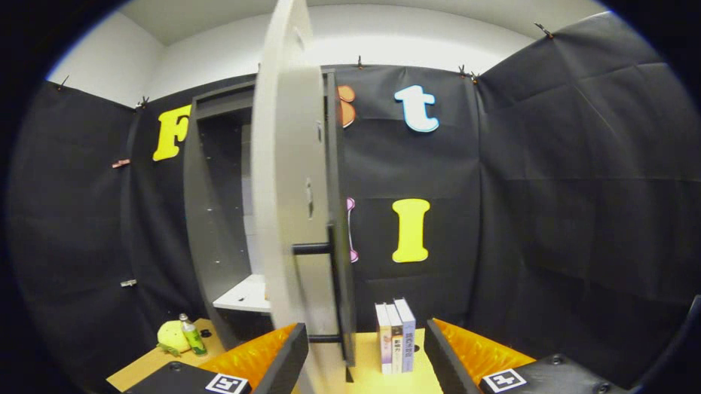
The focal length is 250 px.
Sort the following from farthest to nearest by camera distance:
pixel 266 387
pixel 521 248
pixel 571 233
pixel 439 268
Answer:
pixel 439 268 > pixel 521 248 > pixel 571 233 > pixel 266 387

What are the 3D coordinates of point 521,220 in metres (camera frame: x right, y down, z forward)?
(0.628, 0.083, 0.749)

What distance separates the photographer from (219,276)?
62.6 cm

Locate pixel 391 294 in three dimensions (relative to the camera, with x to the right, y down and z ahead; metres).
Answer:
(0.180, 0.494, 1.008)

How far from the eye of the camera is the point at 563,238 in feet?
1.811

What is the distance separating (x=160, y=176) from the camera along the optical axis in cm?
98.7

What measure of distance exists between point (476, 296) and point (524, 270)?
0.337 m

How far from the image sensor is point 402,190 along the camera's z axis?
1.018m

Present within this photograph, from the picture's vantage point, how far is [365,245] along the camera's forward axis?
40.18 inches

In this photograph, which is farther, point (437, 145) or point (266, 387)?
point (437, 145)

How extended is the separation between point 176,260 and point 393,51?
1634 mm

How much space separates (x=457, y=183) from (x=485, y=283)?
52.5cm

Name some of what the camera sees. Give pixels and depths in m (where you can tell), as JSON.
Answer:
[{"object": "small green bottle", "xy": [192, 335], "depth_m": 0.630}, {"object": "white shelf", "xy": [244, 294], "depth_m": 0.617}, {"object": "black bar handle", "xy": [337, 286]}, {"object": "dark cabinet", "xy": [210, 218], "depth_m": 0.638}]

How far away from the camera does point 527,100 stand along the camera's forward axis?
689 millimetres

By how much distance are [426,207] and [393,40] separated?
1064 mm

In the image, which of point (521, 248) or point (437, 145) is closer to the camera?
point (521, 248)

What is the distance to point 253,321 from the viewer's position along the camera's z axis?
75.5 cm

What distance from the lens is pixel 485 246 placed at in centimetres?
92.4
